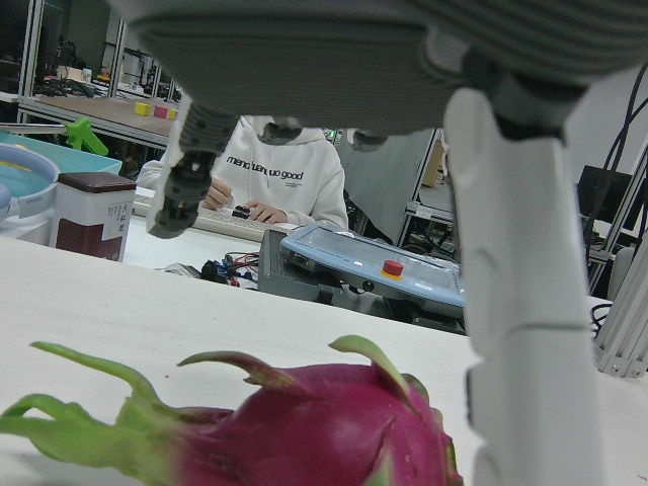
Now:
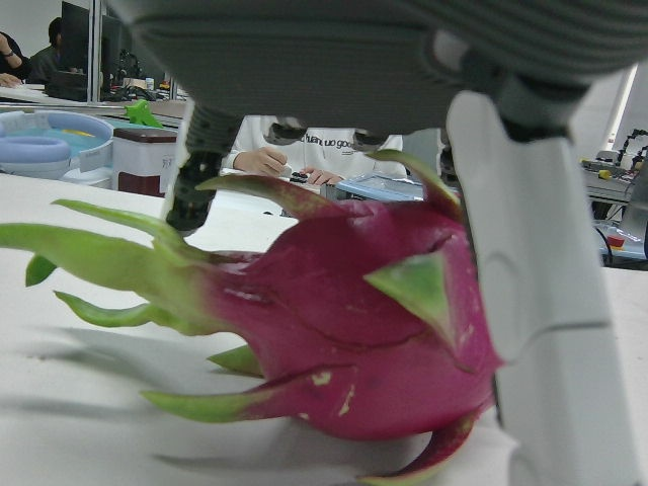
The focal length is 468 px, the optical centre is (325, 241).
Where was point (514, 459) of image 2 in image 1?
on the gripper
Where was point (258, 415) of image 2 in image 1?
out of view
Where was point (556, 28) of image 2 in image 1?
on the gripper
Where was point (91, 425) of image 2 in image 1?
out of view
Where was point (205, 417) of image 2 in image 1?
out of view
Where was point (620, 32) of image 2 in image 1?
on the gripper
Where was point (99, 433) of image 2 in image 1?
out of view
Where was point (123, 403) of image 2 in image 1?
out of view
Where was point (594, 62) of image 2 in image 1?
on the gripper
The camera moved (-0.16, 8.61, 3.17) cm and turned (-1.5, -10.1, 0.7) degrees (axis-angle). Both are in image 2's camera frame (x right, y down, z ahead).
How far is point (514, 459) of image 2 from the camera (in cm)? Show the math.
In image 1: it moves with the camera, so can't triangulate
Depth ≈ 7.5 cm
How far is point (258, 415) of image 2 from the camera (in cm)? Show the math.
In image 1: out of view, so can't triangulate
Depth ≈ 13.9 cm
